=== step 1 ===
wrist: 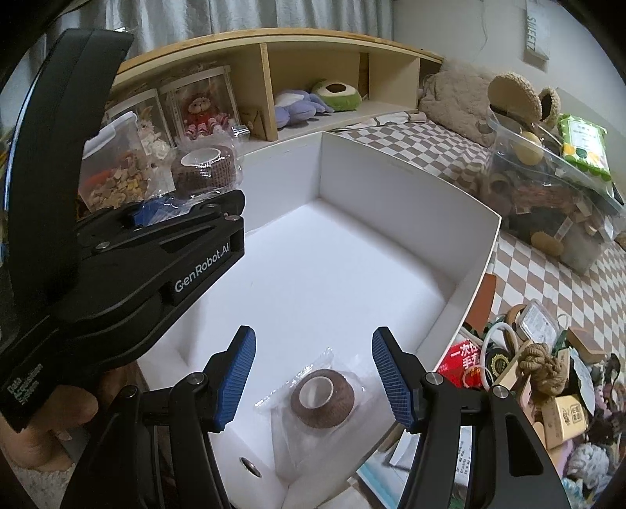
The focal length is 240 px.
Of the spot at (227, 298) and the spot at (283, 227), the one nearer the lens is the spot at (227, 298).
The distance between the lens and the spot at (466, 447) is 13.0 cm.
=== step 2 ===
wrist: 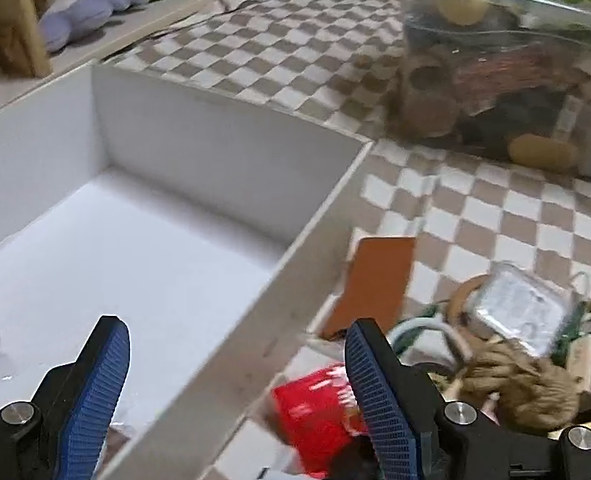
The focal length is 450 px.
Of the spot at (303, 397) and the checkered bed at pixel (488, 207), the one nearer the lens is the spot at (303, 397).
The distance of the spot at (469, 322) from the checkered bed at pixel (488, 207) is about 15.8 cm.
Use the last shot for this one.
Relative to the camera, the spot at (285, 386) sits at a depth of 24.9 cm.
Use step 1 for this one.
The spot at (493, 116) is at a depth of 28.5 cm.
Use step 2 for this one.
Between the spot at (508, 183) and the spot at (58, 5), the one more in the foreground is the spot at (508, 183).
